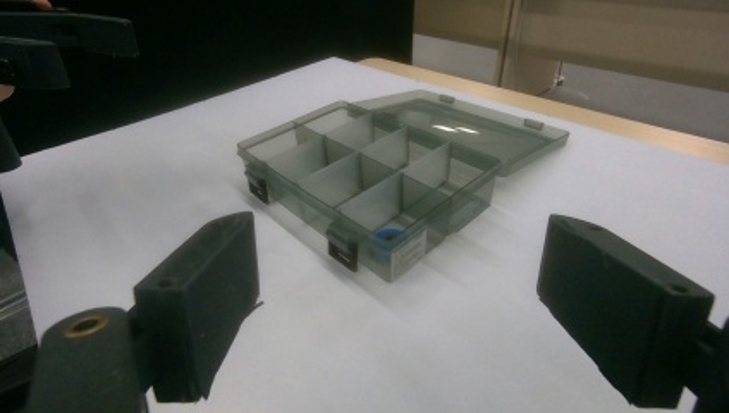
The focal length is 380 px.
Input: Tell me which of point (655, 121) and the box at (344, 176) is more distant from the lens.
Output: point (655, 121)
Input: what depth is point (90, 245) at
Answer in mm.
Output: 310
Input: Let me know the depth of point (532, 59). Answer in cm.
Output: 191.9
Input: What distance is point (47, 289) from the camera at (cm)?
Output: 27.2
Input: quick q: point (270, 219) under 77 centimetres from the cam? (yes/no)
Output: Yes.
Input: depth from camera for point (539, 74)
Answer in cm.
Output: 204.3
